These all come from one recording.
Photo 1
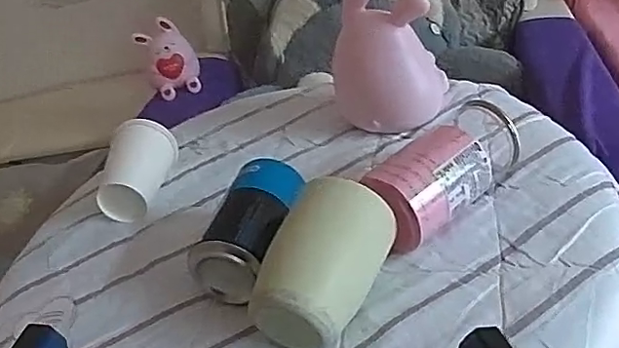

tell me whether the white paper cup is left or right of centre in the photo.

Left.

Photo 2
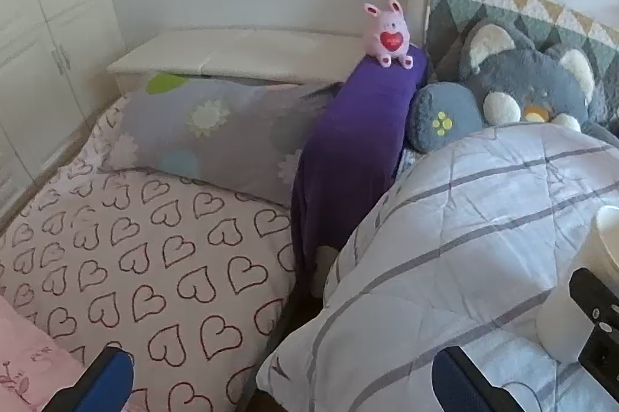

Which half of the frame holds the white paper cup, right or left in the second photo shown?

Right.

